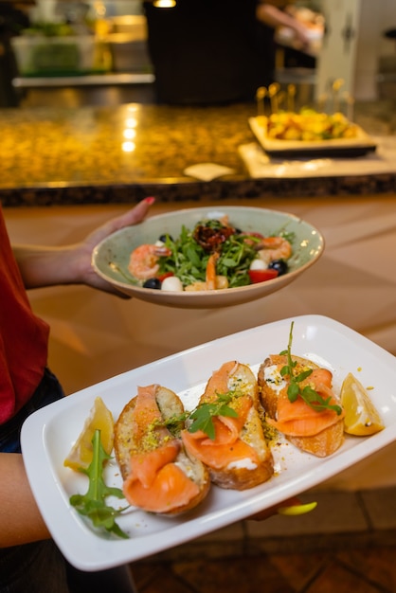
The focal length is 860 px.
### Would the shrimp at (147,260) make it through a 0.07 meters-wide passage? Return a boolean.
true

### I'd like to know the width of the toasted bread slice at (153,447). Answer in m.
0.056 meters

### What depth does the camera see the shrimp at (147,260) at, in m?
0.961 meters

